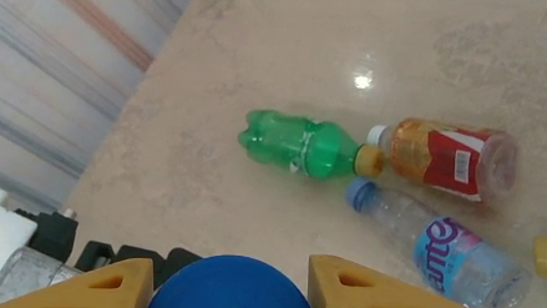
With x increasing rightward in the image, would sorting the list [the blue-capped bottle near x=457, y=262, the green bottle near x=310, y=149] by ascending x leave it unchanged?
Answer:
no
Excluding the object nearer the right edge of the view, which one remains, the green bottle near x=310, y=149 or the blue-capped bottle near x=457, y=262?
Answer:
the green bottle
